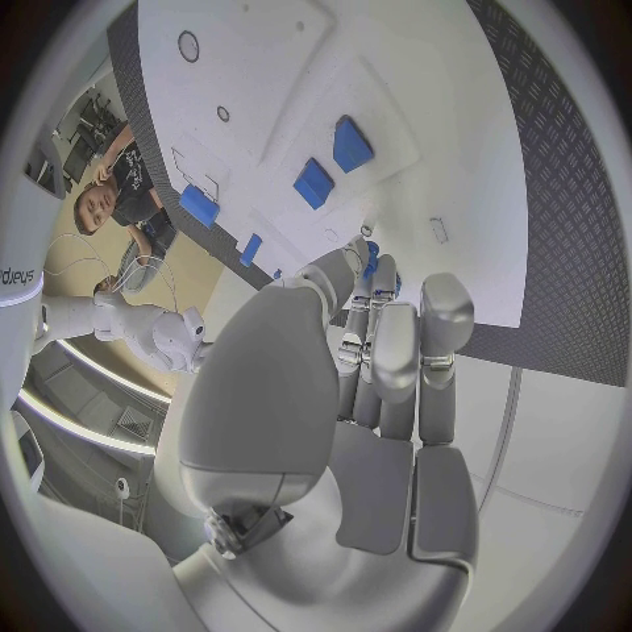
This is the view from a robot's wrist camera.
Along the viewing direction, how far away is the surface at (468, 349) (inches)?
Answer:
9.0 inches
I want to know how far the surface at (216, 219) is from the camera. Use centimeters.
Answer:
27.7 centimeters
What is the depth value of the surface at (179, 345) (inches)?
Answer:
11.7 inches
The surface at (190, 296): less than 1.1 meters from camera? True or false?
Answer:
false
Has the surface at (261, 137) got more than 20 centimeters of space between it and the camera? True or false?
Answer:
false
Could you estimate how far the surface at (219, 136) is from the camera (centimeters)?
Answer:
11.2 centimeters
